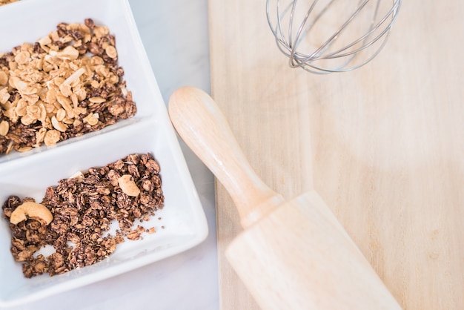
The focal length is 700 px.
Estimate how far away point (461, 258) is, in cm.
46.1
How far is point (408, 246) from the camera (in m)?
0.461
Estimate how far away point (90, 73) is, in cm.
46.0
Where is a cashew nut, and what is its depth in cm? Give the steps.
Pixel: (31, 213)
Endpoints: (11, 213), (51, 213)
Size in pixels = 51 − 11 = 40 px
Real size ≈ 2.5 cm
Distance = focal length × real size ÷ size in pixels = 700 × 2.5 ÷ 40 = 43.8 cm
